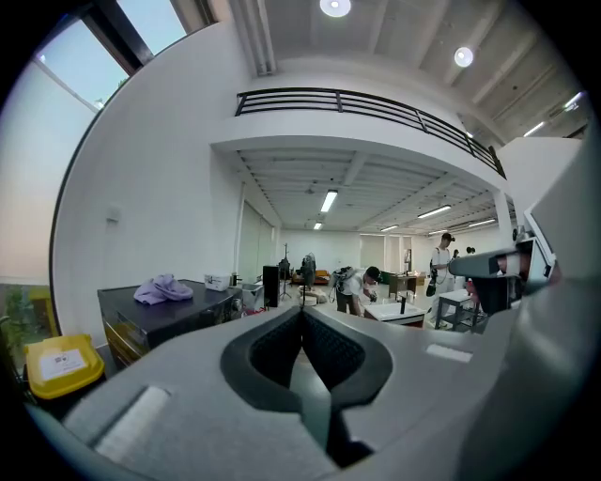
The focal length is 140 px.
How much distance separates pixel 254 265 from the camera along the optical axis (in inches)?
151.49

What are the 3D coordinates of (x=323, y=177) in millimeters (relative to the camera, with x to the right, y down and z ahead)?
(475, -1188, 2625)

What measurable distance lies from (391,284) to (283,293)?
340.2cm

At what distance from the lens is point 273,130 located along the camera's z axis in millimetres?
1400

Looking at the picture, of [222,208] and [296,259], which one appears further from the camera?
[296,259]

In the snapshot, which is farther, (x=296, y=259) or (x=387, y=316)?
(x=296, y=259)

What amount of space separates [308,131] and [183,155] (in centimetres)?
134.1

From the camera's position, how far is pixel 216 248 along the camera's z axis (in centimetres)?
180.4

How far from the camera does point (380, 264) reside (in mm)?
4850

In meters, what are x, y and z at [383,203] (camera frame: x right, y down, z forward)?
(2.336, -0.953, 3.534)

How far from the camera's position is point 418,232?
4.68 metres

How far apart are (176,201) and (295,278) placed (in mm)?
4706

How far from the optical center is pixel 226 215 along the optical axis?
6.741ft

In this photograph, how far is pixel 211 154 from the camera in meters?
1.48

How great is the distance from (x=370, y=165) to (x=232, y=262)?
289.0 cm

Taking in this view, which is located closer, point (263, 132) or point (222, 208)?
point (263, 132)

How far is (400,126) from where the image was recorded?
135.6 cm

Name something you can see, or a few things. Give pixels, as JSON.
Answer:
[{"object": "machine", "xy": [164, 320]}]
